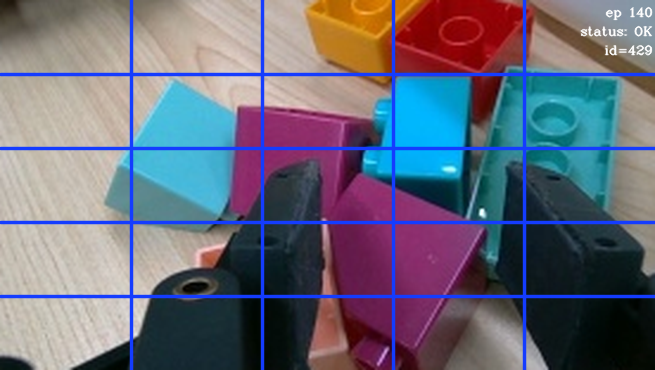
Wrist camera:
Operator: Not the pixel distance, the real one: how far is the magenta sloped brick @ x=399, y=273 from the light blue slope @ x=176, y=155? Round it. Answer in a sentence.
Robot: It comes to 3 inches.
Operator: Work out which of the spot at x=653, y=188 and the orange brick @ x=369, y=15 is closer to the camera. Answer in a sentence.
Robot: The spot at x=653, y=188 is nearer.
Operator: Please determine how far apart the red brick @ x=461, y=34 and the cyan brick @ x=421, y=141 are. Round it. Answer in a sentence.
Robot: It comes to 2 inches.
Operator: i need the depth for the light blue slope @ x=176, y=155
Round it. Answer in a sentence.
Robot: The camera is 6 inches from the light blue slope @ x=176, y=155.
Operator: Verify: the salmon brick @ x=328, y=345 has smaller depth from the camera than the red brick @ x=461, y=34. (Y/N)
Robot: Y.
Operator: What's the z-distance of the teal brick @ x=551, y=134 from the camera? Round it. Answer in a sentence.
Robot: It's roughly 5 inches from the lens.
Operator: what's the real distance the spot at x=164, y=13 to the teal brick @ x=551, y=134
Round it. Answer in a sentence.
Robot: My estimate is 7 inches.
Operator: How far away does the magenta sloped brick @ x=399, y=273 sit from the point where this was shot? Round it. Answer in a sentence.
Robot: Its depth is about 4 inches.
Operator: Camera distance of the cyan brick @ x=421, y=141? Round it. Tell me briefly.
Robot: Looks like 5 inches.
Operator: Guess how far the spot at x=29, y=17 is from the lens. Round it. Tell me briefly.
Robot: Somewhere near 10 inches.
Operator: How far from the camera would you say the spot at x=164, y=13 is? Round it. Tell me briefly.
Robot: Close to 9 inches.
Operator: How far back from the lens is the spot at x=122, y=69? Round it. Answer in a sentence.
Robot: I'd say 8 inches.
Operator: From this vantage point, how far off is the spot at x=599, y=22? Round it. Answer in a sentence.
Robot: I'd estimate 6 inches.
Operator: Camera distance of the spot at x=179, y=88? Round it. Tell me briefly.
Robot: Maybe 6 inches.
